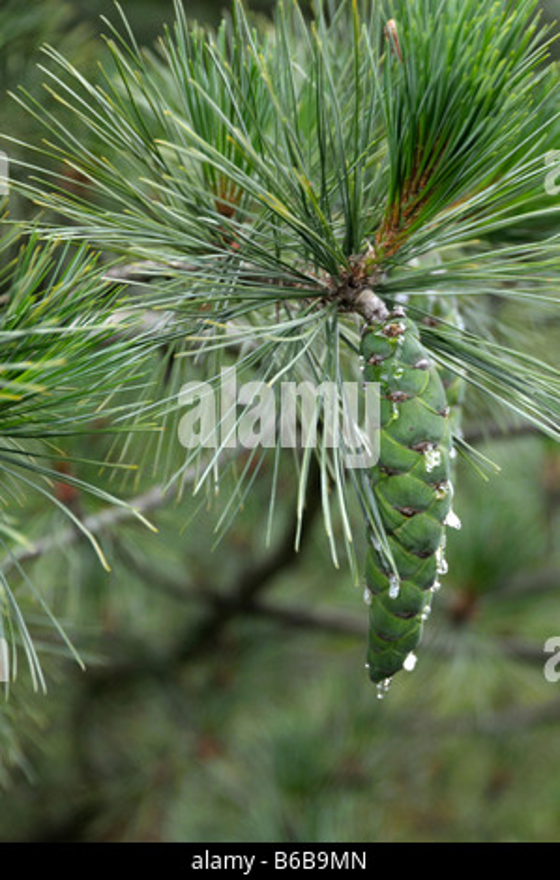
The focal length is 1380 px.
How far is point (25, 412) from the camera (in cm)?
48.3
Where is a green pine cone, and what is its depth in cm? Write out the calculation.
Position in the image: (407, 489)
Edge pixels: (399, 669), (403, 313)
Size in the image = sqrt((403 - 399)^2 + (669 - 313)^2) = 356 px
Real size: about 12.3 cm
Distance from the camera = focal length * real size / size in the image = 1380 * 12.3 / 356 = 47.7 cm
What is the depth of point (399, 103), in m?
0.49
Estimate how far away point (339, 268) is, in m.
0.53
